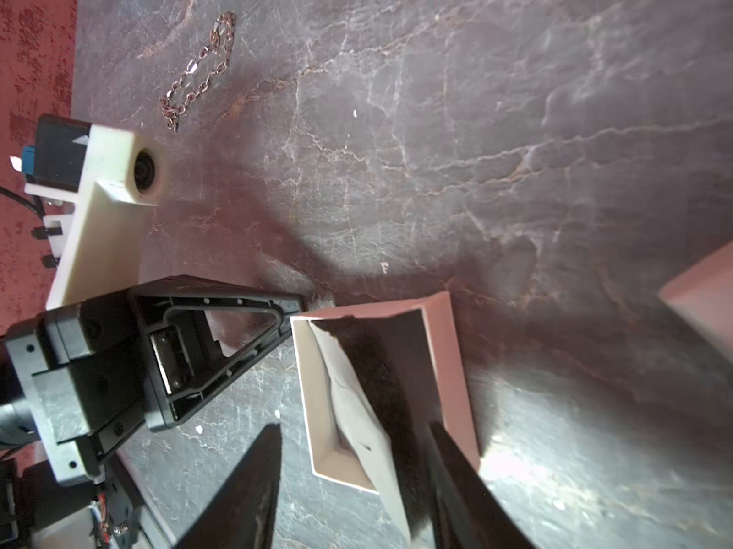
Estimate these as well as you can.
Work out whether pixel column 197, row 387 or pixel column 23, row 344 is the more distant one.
Farther: pixel column 197, row 387
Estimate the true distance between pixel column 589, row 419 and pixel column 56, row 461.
~20.2 centimeters
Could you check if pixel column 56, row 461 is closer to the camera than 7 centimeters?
no
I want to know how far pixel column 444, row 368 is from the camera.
The depth is 12.5 centimeters.
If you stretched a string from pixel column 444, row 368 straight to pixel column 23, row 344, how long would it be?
Estimated: 16.0 centimeters.
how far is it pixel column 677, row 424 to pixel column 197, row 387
The distance is about 18.8 centimeters.
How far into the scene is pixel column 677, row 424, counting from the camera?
Estimated at 10.8 centimeters.
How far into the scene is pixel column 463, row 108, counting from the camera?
Its depth is about 13.8 centimeters.
